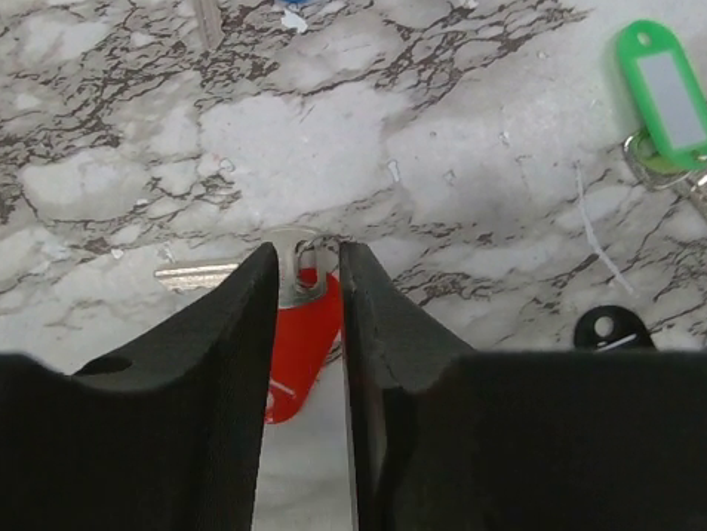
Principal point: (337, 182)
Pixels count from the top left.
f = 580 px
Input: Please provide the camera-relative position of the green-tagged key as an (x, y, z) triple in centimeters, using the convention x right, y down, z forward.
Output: (9.7, -3.5, 17.5)
